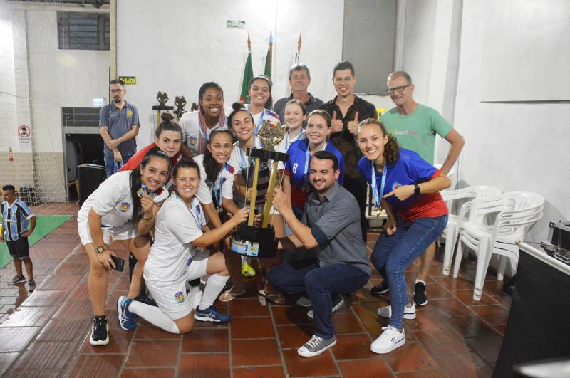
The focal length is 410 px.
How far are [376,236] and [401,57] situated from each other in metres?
3.09

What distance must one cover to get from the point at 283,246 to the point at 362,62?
181 inches

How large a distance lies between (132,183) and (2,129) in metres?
5.94

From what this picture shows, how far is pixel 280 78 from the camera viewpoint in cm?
659

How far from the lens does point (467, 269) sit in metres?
4.02

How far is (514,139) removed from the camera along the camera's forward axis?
12.3 ft

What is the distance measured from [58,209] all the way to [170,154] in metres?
5.00

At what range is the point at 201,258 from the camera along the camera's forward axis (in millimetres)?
2840

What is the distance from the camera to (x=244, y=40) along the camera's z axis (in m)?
6.46

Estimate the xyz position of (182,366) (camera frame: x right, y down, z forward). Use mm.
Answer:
(-574, 996, 2320)

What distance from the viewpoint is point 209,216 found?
9.40 feet

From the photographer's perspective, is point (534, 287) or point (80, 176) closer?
point (534, 287)

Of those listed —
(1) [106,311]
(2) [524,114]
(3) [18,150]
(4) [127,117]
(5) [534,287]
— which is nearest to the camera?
(5) [534,287]

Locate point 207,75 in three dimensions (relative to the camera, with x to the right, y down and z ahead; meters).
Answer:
(-1.21, -1.79, 6.49)

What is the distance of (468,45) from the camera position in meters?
4.52

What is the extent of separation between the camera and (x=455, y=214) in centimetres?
453

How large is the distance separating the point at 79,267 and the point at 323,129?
103 inches

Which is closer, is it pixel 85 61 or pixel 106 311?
pixel 106 311

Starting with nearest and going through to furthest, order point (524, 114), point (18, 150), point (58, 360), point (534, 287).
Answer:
point (534, 287), point (58, 360), point (524, 114), point (18, 150)

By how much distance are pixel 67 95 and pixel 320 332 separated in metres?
7.59

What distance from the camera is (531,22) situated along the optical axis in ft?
11.6

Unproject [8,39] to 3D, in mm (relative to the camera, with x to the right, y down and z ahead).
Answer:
(-4676, -2534, 7000)

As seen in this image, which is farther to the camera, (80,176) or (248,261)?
(80,176)
